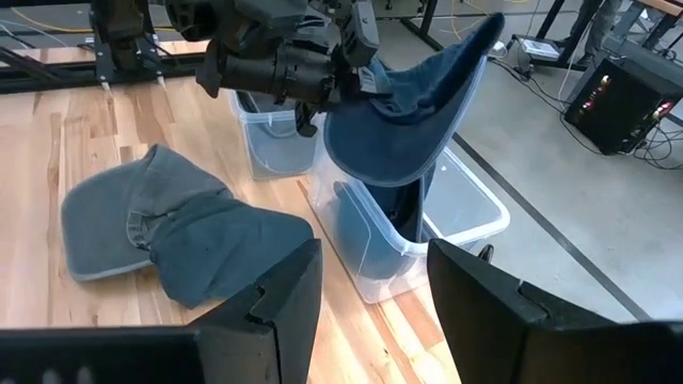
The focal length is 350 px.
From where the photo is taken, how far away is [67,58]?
0.78 metres

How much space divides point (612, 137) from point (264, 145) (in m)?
2.71

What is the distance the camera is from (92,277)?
16.65 inches

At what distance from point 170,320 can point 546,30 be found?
407.7 centimetres

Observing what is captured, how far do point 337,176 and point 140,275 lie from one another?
0.964ft

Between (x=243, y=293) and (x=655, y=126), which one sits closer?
(x=243, y=293)

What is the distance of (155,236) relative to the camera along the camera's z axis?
433 mm

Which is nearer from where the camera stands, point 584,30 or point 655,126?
point 655,126

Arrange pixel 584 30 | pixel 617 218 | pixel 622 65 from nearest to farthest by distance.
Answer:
1. pixel 617 218
2. pixel 622 65
3. pixel 584 30

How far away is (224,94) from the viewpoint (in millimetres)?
793

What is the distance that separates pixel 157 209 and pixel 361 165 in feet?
1.09

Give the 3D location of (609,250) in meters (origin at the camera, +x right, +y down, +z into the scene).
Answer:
(1.345, 0.290, 1.757)

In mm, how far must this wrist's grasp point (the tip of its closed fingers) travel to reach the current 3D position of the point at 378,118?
288

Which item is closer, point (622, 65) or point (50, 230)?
point (50, 230)

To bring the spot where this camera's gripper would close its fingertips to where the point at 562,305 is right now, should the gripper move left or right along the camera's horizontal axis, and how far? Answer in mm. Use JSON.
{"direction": "right", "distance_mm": 30}

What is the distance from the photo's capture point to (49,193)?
1.735 ft

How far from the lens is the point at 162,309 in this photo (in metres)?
0.43

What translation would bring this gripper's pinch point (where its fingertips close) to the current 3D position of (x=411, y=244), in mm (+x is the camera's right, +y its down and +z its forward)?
(59, 37, 266)

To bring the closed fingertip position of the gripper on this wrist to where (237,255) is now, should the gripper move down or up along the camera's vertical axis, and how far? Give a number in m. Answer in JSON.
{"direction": "down", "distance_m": 0.058}

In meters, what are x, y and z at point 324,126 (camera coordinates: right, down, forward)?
(-0.026, -0.078, 0.406)

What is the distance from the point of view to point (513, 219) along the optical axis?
1.82m

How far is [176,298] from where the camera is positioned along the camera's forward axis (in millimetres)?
391

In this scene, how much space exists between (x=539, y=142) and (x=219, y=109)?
2.31m

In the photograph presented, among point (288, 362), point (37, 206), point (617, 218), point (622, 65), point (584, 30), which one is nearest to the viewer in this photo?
point (288, 362)

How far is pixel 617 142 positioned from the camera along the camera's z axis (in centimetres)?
234.7

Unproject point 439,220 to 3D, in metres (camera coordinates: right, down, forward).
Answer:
(0.139, 0.041, 0.525)

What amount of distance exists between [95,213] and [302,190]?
1.007 feet
